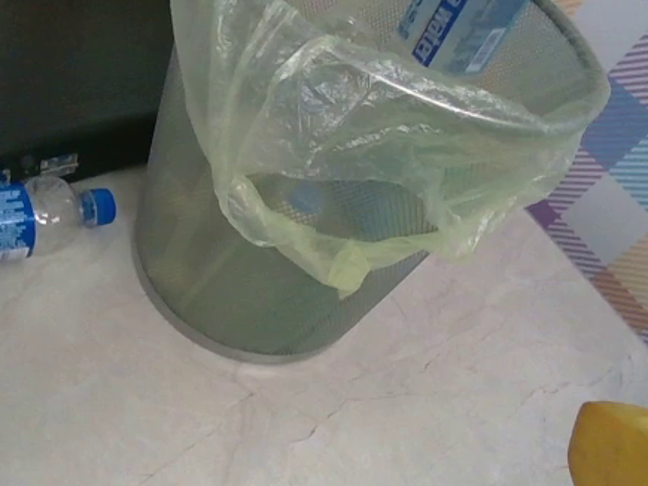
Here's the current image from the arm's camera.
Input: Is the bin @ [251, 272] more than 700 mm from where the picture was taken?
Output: no
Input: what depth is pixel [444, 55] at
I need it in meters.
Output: Estimated at 0.363 m.
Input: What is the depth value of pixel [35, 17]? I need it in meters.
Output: Estimated at 0.505 m.
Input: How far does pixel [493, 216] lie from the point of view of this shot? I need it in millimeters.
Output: It's 326 mm away.
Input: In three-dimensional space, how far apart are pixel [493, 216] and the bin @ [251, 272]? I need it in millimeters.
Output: I get 148 mm.
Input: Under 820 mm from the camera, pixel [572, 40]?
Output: yes
